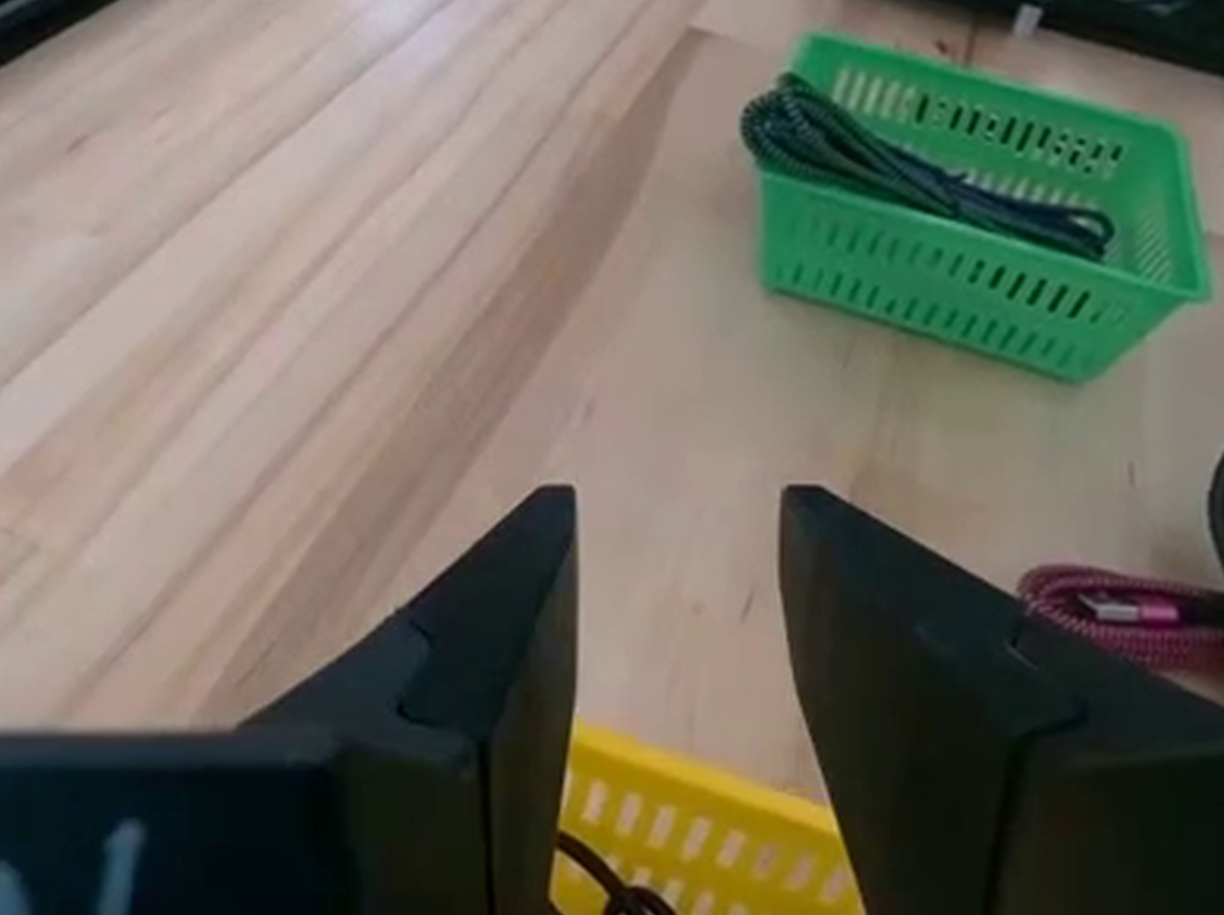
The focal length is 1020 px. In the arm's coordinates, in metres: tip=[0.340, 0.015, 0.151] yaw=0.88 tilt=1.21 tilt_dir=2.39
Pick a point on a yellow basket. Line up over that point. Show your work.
Yellow basket: at (728, 844)
Spot straight below the gripper: below the image
Error right in the image ≈ 0.031 m
Error up in the image ≈ 0.016 m
Image right, in the arm's axes = (cos(yaw), sin(yaw)) = (cos(0.88), sin(0.88)) = (0.637, 0.771)
Image up, in the arm's axes = (-sin(yaw), cos(yaw)) = (-0.771, 0.637)
Move = error right × image right + error up × image up = 0.031 × (0.637, 0.771) + 0.016 × (-0.771, 0.637) = (0.007, 0.034) m
New position = tip + move = (0.340, 0.015) + (0.007, 0.034) = (0.347, 0.049) m
Length of the move = √(0.007² + 0.034²) = 0.035 m
Lined up before moving (within 0.02 m)? 0.035 ≥ 0.02, so no
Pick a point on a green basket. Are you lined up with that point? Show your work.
Green basket: at (1021, 303)
Spot straight below the gripper: below the image
Error right in the image ≈ 0.152 m
Error up in the image ≈ 0.204 m
Image right, in the arm's axes = (cos(yaw), sin(yaw)) = (cos(0.88), sin(0.88)) = (0.637, 0.771)
Image up, in the arm's axes = (-sin(yaw), cos(yaw)) = (-0.771, 0.637)
Move = error right × image right + error up × image up = 0.152 × (0.637, 0.771) + 0.204 × (-0.771, 0.637) = (-0.060, 0.247) m
New position = tip + move = (0.340, 0.015) + (-0.060, 0.247) = (0.280, 0.262) m
Length of the move = √((-0.060)² + 0.247²) = 0.254 m
Lined up (within 0.02 m)? 0.254 ≥ 0.02, so no
